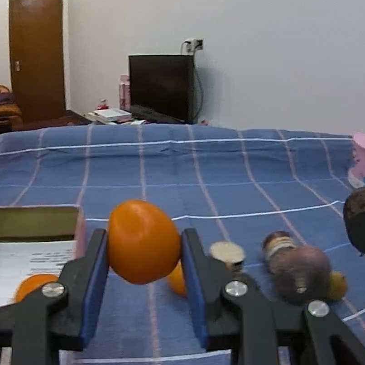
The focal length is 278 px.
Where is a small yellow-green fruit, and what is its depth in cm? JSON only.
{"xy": [337, 285], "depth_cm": 18.2}
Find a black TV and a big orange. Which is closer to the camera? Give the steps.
Black TV: pixel (162, 89), depth ≈ 186.8 cm
Big orange: pixel (144, 241), depth ≈ 10.7 cm
Depths: 10.7 < 186.8
Answer: big orange
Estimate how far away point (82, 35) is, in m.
3.443
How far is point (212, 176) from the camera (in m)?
0.432
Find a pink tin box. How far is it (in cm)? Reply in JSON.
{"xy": [17, 215], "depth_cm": 26.5}
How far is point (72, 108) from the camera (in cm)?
435.5
